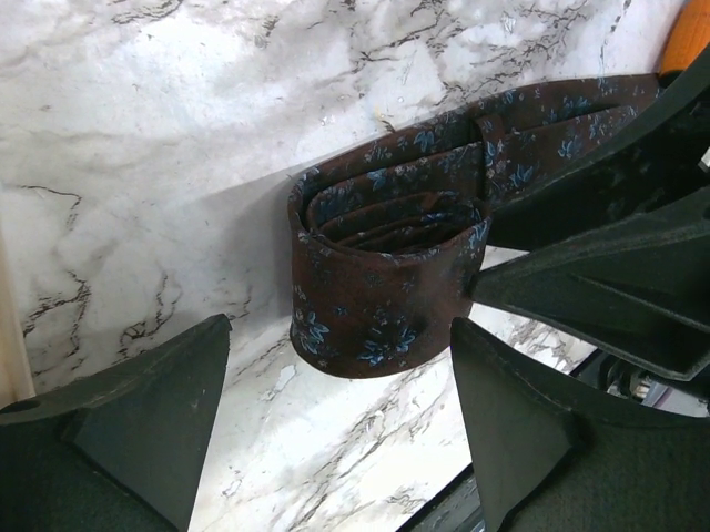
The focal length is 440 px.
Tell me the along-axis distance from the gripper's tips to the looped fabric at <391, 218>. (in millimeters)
54

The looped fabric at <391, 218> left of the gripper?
nope

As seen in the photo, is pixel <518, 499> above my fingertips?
nope

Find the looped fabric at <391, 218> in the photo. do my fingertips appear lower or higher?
lower

